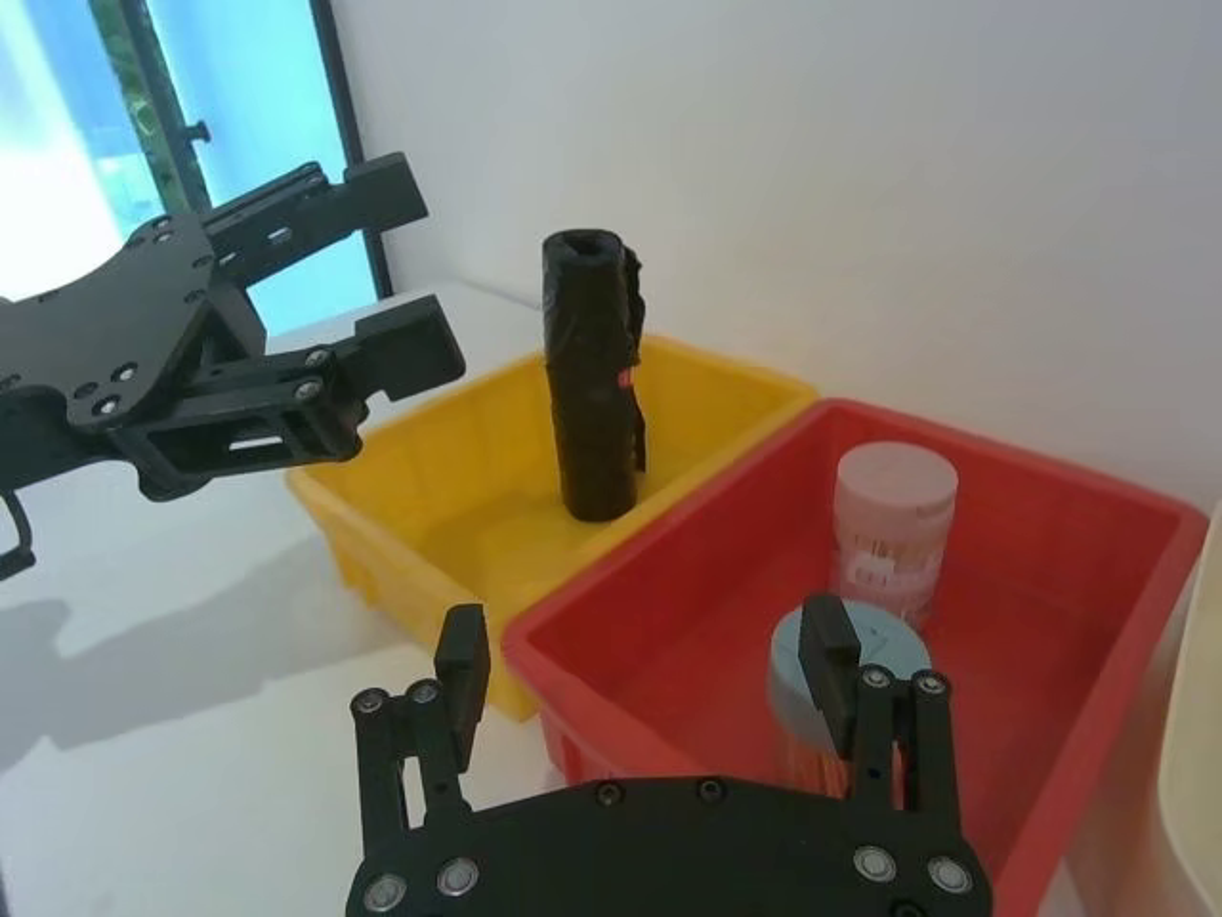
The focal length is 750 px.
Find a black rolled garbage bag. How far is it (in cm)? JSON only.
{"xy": [587, 373], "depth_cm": 39.2}
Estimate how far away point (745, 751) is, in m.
0.307
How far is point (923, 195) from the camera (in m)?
0.414
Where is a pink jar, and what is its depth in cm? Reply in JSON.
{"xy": [892, 526], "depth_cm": 31.0}
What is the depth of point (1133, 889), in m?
0.201
